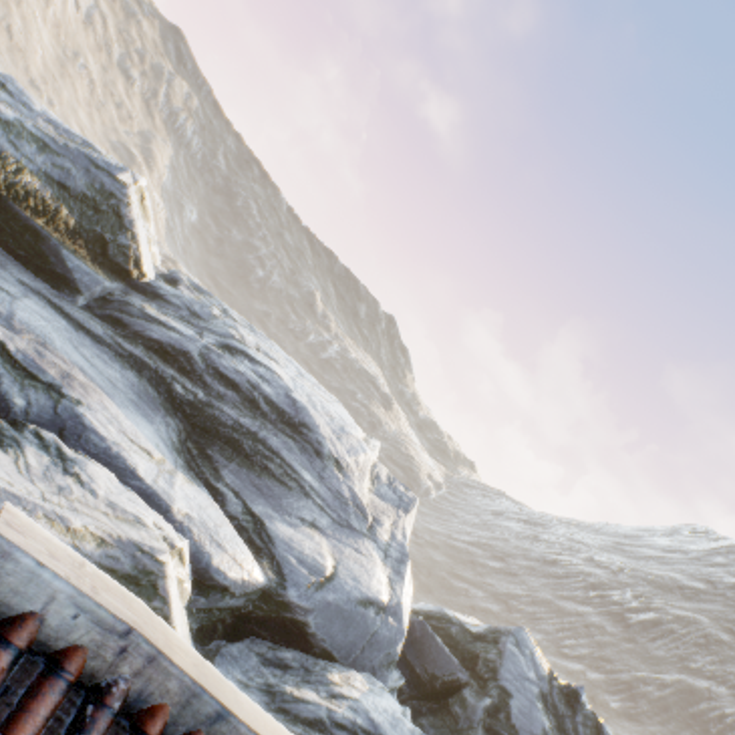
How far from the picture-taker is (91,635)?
201 cm

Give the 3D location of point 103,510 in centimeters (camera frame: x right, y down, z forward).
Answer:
(-422, 235, 1028)

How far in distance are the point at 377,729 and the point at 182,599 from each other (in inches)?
231

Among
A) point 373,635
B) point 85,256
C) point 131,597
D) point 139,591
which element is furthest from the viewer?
point 85,256

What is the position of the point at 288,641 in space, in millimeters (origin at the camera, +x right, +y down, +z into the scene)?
(-1964, 6940, 15514)

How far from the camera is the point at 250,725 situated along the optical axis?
7.56 ft

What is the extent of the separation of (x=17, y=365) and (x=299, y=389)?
10.6m

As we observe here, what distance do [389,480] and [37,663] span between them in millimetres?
21919

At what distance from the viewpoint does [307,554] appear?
1643 cm

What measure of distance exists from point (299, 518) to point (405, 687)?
7.73m

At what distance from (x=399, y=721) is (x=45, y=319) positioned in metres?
13.2

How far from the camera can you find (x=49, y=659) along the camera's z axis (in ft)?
6.40

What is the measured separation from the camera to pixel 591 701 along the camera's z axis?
70112 millimetres

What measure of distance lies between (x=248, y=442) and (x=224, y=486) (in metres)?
2.14

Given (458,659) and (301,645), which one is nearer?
(301,645)

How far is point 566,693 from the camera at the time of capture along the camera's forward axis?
20933 millimetres

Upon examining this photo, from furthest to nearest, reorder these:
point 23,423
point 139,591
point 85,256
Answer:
point 85,256 → point 23,423 → point 139,591

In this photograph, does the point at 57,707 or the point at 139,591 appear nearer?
the point at 57,707

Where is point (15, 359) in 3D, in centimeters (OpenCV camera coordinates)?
(-695, -6, 1311)

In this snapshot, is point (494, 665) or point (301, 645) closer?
point (301, 645)

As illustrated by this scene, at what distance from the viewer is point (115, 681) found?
6.72 ft

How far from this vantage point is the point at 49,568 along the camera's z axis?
194 centimetres

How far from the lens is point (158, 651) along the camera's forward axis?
211cm
